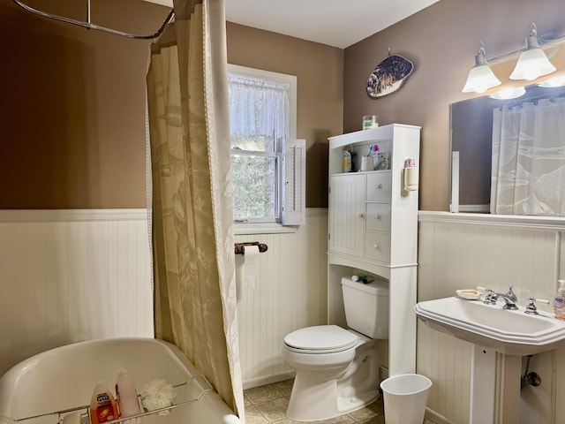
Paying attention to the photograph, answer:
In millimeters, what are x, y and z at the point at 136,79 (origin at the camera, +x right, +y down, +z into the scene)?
(-886, -800, 2395)

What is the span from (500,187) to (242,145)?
1.66 meters

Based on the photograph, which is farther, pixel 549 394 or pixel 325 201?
pixel 325 201

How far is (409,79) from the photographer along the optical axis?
2.59m

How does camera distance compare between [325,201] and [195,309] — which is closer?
[195,309]

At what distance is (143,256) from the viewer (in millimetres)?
2430

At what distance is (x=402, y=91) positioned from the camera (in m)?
2.65

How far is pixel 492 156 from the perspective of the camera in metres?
2.07

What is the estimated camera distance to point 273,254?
2.89 meters

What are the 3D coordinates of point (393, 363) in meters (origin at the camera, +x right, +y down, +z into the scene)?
(0.68, 0.93, 2.44)

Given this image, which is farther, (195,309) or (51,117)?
(51,117)

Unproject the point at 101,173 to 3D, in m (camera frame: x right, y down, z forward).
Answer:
(-1.05, -0.22, 2.31)

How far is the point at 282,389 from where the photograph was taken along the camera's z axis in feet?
9.29

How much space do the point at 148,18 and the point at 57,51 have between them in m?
0.57

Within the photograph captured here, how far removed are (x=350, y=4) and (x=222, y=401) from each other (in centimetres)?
233

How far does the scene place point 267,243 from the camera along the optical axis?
286 cm

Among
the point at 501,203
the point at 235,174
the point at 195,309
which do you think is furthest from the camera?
the point at 235,174

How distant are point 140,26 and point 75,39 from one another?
39 centimetres

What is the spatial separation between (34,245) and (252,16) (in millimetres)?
1934

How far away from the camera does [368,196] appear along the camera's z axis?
8.55 ft

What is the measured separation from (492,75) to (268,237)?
5.55 feet

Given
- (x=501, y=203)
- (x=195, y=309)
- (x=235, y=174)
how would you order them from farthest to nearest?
(x=235, y=174) → (x=501, y=203) → (x=195, y=309)

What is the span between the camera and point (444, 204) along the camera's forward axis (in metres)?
2.36
